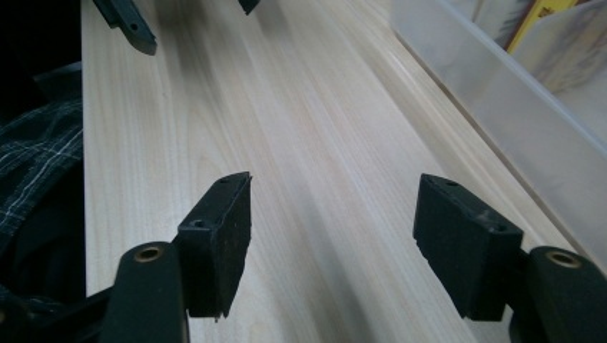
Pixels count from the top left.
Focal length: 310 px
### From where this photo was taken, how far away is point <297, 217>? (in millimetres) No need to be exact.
159

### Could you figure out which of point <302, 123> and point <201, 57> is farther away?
point <201, 57>

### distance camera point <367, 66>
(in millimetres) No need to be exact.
209

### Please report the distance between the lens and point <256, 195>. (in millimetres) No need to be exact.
169

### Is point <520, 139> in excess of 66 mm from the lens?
Yes

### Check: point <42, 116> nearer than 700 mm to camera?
Yes

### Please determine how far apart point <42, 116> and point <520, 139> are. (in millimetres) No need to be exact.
351

